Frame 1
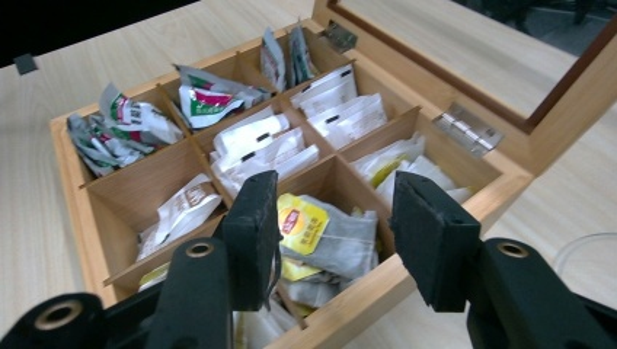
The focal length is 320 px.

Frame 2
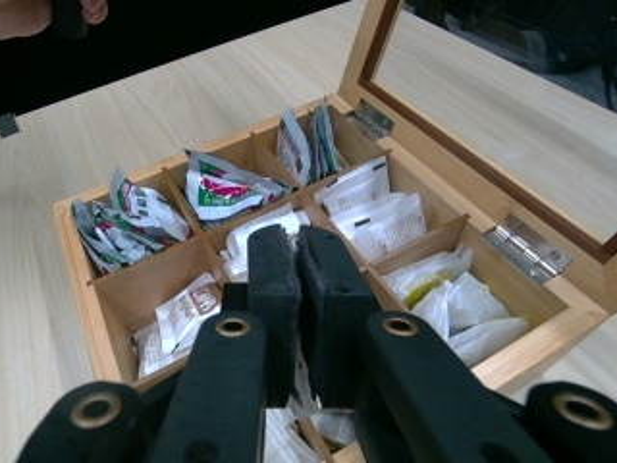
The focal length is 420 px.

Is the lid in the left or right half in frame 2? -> right
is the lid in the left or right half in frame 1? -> right
